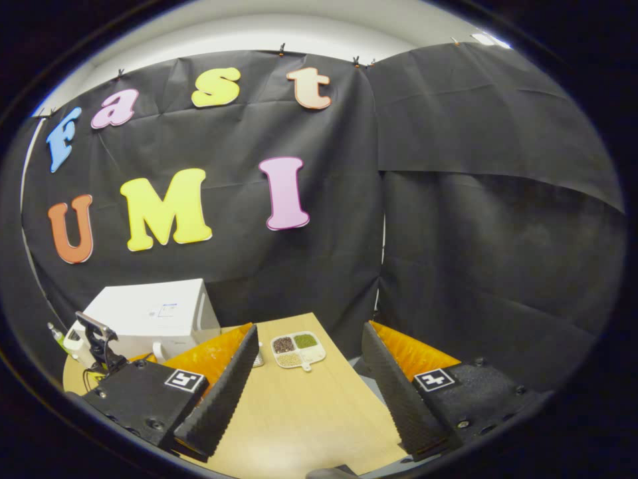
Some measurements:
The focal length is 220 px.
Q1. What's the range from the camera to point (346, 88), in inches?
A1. Depth: 29.3 in.

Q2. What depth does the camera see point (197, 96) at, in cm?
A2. Approximately 54.5 cm.

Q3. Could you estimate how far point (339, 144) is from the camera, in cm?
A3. 82.7 cm.

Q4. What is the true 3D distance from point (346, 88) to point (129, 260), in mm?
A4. About 1254 mm, straight-line.

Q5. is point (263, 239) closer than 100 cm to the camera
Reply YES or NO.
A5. YES.

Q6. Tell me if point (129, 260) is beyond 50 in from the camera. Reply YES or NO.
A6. NO.

